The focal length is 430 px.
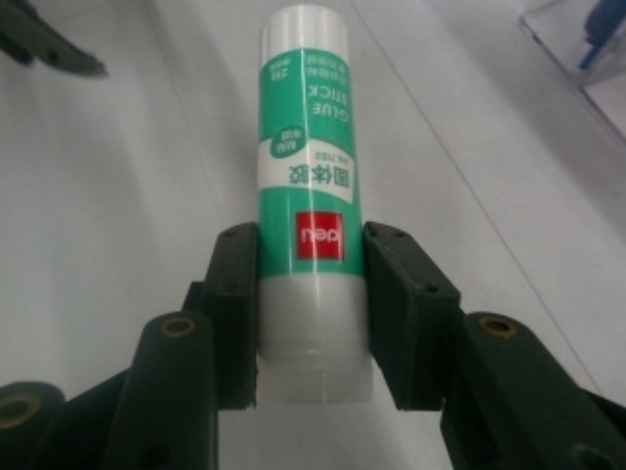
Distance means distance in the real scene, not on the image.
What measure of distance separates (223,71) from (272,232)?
0.133 m

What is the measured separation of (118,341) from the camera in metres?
0.153

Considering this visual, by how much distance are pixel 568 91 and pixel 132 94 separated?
185 mm

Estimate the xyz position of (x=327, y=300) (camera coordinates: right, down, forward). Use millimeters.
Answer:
(3, 13, 83)

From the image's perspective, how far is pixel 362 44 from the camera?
191 millimetres

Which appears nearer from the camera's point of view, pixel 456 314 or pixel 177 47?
pixel 456 314

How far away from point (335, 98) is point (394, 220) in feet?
0.254

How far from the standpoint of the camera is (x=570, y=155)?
0.166 m

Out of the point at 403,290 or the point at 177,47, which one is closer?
the point at 403,290

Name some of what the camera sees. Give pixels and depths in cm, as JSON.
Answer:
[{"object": "glue stick", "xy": [310, 185], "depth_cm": 8.7}]

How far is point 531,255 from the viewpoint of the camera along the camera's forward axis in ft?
0.505

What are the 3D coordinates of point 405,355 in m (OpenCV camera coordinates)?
(0.016, 0.021, 0.075)

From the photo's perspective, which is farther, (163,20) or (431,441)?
(163,20)

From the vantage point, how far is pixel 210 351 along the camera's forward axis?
0.062m

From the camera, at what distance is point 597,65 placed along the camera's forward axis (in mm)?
167

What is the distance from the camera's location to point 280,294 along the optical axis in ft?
0.272

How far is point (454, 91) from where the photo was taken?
0.179 m

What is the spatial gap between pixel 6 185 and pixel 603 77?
25.3cm
